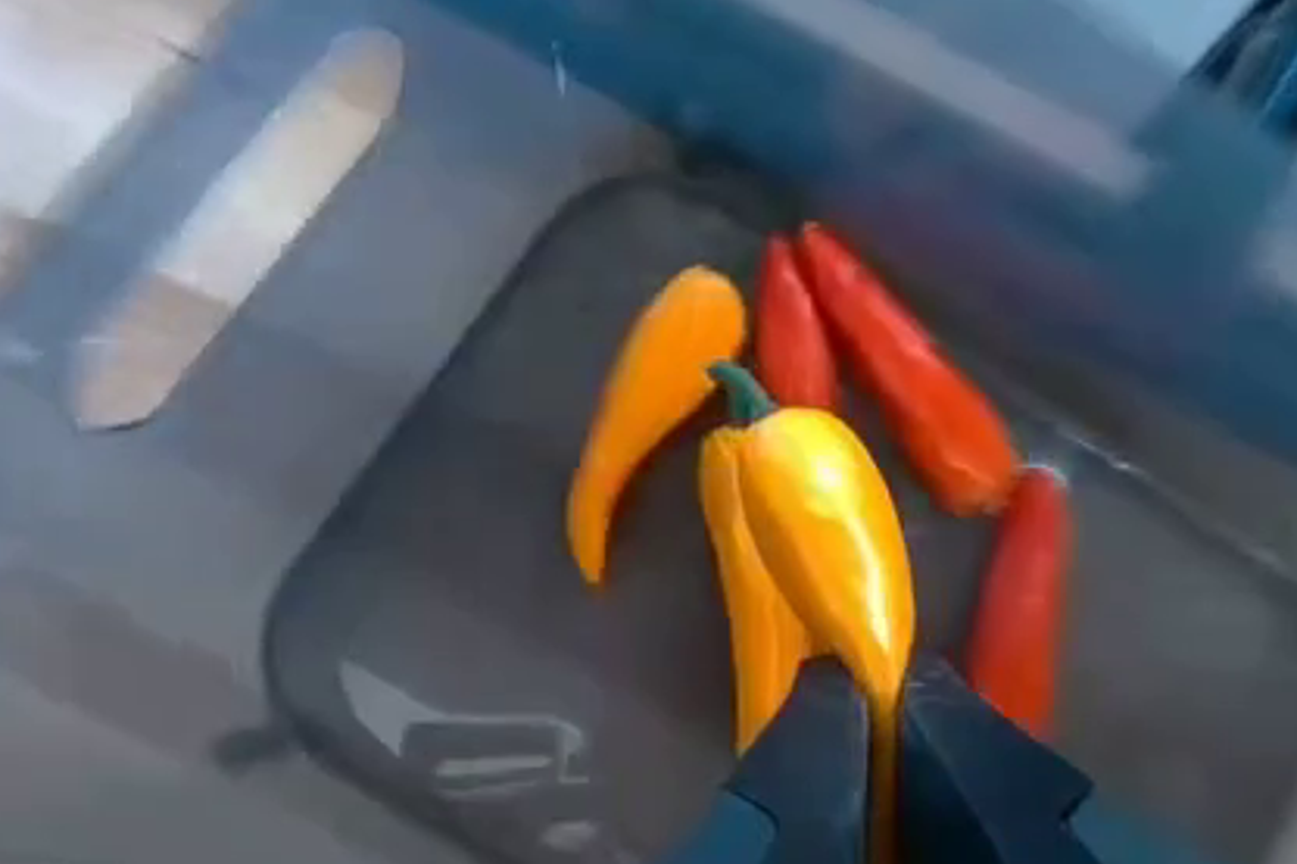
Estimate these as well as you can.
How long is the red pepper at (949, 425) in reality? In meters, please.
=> around 0.061 m
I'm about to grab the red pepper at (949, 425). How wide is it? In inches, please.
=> Looks like 0.6 in.
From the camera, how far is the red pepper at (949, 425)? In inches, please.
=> I'd say 7.0 in.
